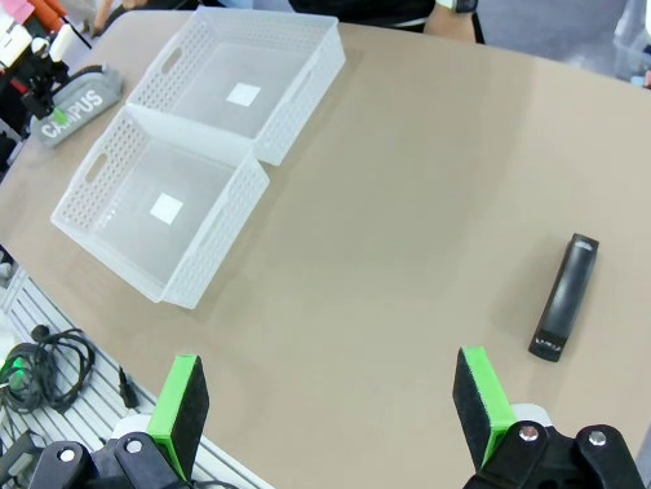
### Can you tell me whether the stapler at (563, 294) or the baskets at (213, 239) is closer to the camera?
stapler

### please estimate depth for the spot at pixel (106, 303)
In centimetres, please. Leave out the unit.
62.5

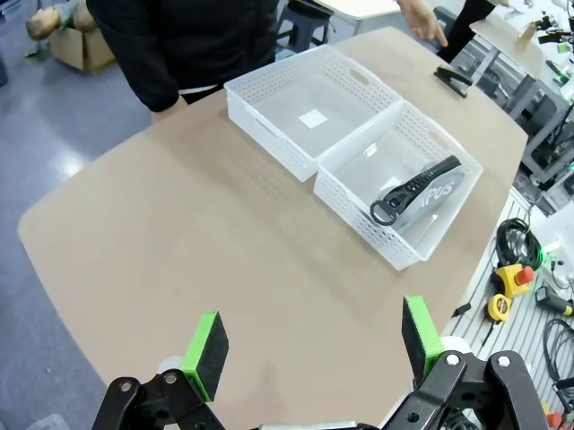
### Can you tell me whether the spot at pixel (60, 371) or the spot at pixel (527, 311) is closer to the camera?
spot at pixel (527, 311)

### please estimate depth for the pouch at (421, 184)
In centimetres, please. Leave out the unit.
46.9

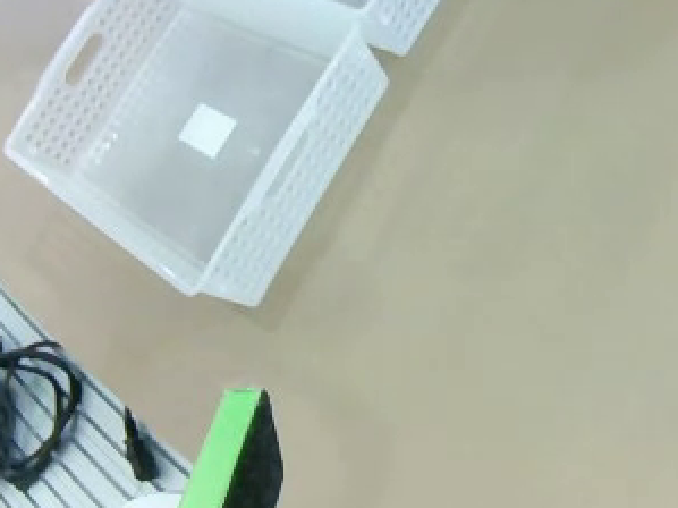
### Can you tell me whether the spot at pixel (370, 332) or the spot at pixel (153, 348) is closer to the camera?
spot at pixel (370, 332)

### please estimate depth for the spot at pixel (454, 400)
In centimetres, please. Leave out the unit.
49.4

